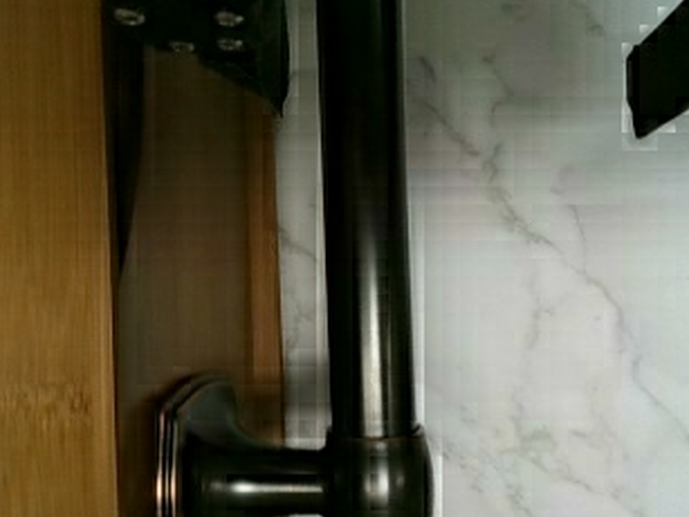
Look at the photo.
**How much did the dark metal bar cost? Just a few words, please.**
Can't tell from the photo.

**Identify the one closer to the camera: the point near (189, 248) or the marble table near (573, 327).**
the point near (189, 248)

**distance the point near (189, 248) and the marble table near (573, 327)**
about 13.4 cm

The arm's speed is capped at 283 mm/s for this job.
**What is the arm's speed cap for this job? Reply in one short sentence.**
The arm's speed is capped at 283 mm/s.

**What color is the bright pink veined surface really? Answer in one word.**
White

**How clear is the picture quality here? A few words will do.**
Low quality, with blocky compression.

